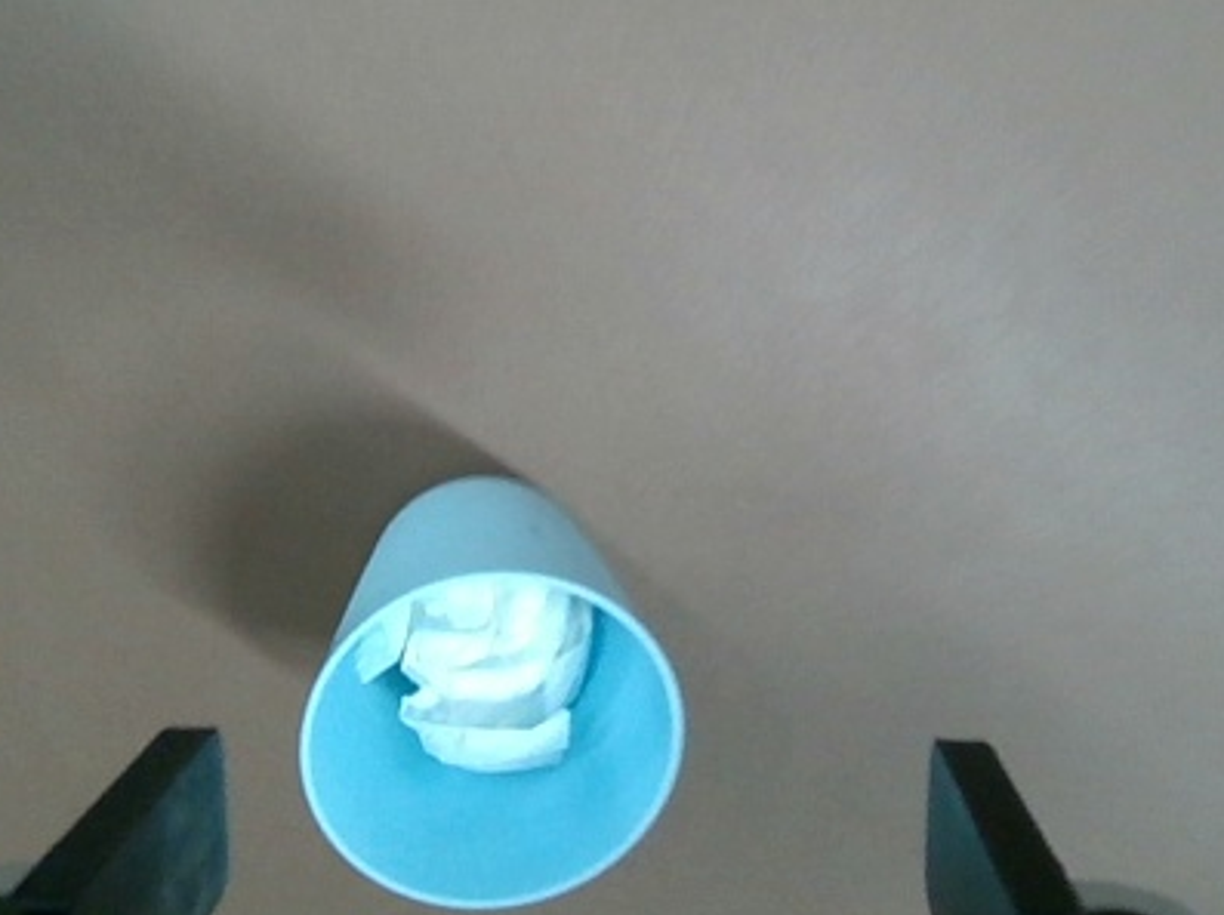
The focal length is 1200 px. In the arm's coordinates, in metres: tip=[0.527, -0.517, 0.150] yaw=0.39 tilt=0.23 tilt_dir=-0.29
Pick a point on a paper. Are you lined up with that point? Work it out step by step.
Paper: at (497, 654)
Where the gripper would land: (528, 557)
Error right in the picture ~ -0.007 m
Error up in the picture ~ -0.027 m
Picture right, in the arm's axes = (cos(yaw), sin(yaw)) = (cos(0.39), sin(0.39)) = (0.925, 0.380)
Picture up, in the arm's axes = (-sin(yaw), cos(yaw)) = (-0.380, 0.925)
Move = error right * picture right + error up * picture up = -0.007 * (0.925, 0.380) + (-0.027) * (-0.380, 0.925) = (0.004, -0.028) m
New position = tip + move = (0.527, -0.517) + (0.004, -0.028) = (0.531, -0.545) m
Length of the move = sqrt(0.004**2 + (-0.028)**2) = 0.028 m
Lined up (within 0.02 m)? 0.028 >= 0.02, so no
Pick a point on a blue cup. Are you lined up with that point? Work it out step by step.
Blue cup: at (454, 839)
Where the gripper would land: (528, 557)
Error right in the picture ~ -0.019 m
Error up in the picture ~ -0.061 m
Picture right, in the arm's axes = (cos(yaw), sin(yaw)) = (cos(0.39), sin(0.39)) = (0.925, 0.380)
Picture up, in the arm's axes = (-sin(yaw), cos(yaw)) = (-0.380, 0.925)
Move = error right * picture right + error up * picture up = -0.019 * (0.925, 0.380) + (-0.061) * (-0.380, 0.925) = (0.006, -0.064) m
New position = tip + move = (0.527, -0.517) + (0.006, -0.064) = (0.533, -0.581) m
Length of the move = sqrt(0.006**2 + (-0.064)**2) = 0.064 m
Lined up (within 0.02 m)? 0.064 >= 0.02, so no
